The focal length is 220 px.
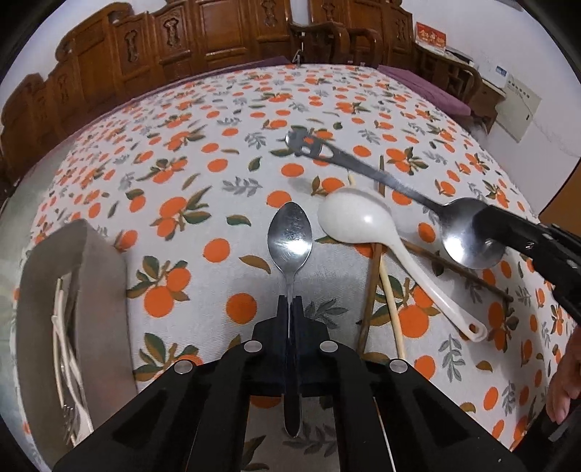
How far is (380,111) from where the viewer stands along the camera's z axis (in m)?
0.292

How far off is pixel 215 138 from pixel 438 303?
291mm

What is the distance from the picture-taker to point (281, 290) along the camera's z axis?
5.82 inches

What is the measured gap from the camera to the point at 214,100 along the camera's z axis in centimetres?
31.5

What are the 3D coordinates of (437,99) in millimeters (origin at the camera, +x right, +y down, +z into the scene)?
(623, -624, 630)

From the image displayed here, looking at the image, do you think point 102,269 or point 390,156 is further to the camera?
point 390,156

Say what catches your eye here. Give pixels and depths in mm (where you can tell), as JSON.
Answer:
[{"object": "grey metal utensil box", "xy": [73, 291]}, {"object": "small steel spoon", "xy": [289, 238], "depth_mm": 144}, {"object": "large steel spoon", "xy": [468, 232], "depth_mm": 105}, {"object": "white ceramic spoon", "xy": [360, 222], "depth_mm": 154}]

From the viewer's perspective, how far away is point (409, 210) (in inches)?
7.26

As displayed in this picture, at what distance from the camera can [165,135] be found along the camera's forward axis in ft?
0.848

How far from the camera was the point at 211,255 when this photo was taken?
0.528 feet

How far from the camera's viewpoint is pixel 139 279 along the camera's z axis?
5.89 inches

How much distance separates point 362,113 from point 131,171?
1.098ft

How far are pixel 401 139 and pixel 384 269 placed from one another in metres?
0.204

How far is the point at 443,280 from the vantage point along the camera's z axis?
0.489ft

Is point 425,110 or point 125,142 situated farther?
point 425,110

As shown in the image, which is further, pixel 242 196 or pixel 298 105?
pixel 298 105

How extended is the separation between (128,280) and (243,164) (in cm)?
15.5

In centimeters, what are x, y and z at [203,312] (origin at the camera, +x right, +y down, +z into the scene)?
(-5.8, 4.4, 13.9)
